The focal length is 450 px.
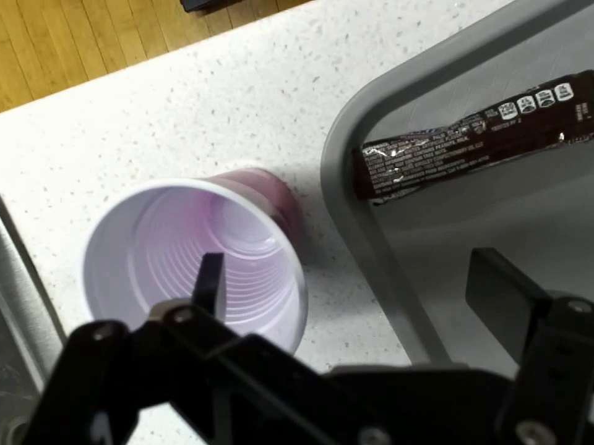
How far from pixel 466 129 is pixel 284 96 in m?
0.098

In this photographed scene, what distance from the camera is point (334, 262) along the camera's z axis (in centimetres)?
28.2

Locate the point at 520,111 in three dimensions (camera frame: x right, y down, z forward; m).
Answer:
(0.111, -0.056, 0.237)

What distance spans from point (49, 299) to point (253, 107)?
20.0cm

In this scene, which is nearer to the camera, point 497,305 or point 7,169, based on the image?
point 497,305

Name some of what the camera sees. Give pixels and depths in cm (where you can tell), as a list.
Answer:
- wrapped snack bar (481, 139): 24.1 cm
- magenta plastic cup (184, 237)
- gray tray (518, 217): 26.4 cm

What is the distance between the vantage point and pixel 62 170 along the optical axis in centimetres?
28.3

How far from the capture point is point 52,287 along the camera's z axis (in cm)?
30.8

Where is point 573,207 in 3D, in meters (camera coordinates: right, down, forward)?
(0.149, -0.008, 0.259)

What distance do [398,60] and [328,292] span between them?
141 millimetres

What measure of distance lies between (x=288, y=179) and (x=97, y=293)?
0.129 meters

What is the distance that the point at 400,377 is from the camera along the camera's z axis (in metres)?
0.097

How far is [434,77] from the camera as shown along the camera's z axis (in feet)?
0.802

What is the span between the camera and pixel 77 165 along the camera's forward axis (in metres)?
0.281

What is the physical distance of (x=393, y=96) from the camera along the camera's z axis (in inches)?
9.75

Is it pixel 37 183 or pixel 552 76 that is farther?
pixel 37 183

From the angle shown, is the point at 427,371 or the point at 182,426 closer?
the point at 427,371

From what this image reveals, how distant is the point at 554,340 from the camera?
0.101 m
